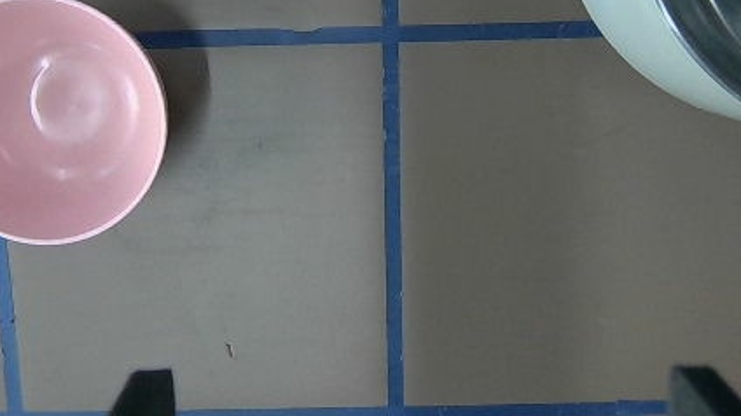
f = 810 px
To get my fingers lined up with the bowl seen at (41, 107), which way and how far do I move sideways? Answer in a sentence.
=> The lateral move that lines the hand up with the bowl is 19.6 centimetres left.
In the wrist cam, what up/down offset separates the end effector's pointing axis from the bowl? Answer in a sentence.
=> The end-effector-frame vertical offset from the gripper line to the bowl comes out to 1.8 centimetres up.
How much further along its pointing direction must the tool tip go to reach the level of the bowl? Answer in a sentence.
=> Along the gripper's pointing direction, the bowl lies ahead of the fingertips by 31.6 centimetres.
